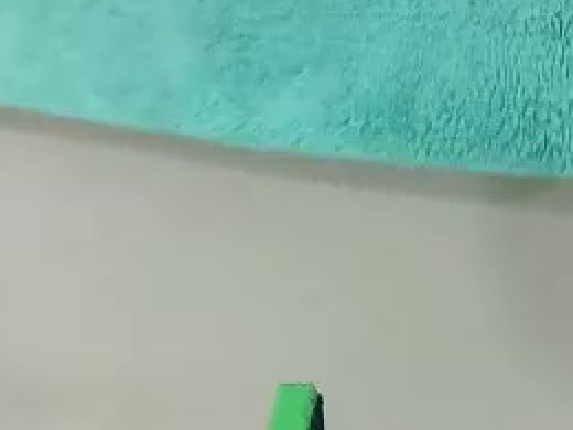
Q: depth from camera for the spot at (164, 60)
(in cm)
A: 24.9
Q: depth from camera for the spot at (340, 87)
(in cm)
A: 23.5
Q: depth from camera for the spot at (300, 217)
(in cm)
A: 25.9
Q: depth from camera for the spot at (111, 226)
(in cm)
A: 27.9
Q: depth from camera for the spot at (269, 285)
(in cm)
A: 27.0
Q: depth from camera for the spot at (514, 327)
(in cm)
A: 25.1
